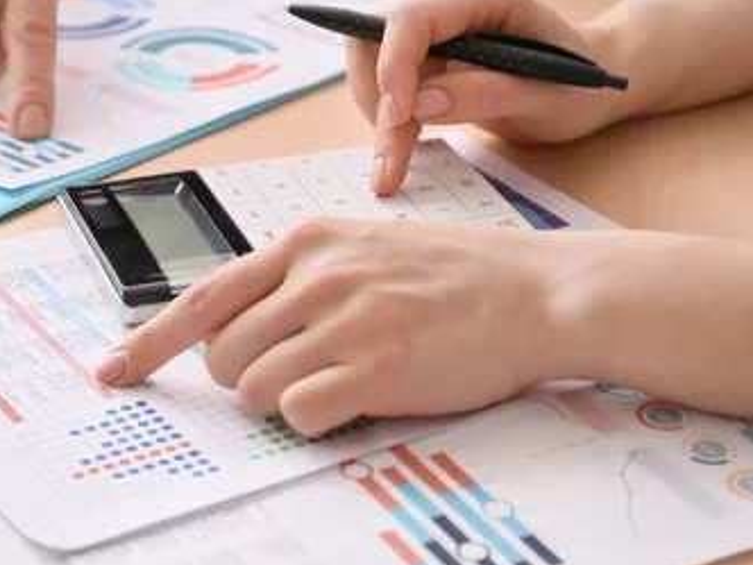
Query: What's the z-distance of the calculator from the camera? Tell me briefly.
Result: From the lens, the calculator is about 91.9cm away.
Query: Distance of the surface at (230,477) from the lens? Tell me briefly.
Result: The surface at (230,477) lies at roughly 79.1cm from the camera.
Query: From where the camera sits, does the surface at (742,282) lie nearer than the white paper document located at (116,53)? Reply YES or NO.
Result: YES
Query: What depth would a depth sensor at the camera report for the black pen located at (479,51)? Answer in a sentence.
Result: Measured from the camera, the black pen located at (479,51) is 96.3cm away.
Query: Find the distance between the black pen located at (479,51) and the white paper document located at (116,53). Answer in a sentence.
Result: Going straight from the black pen located at (479,51) to the white paper document located at (116,53) covers 18.2cm.
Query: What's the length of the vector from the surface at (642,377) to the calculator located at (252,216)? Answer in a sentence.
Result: Measured point to point, the surface at (642,377) and the calculator located at (252,216) are 17.1cm apart.
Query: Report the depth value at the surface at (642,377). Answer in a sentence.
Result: From where the picture was taken, the surface at (642,377) is about 82.6cm away.
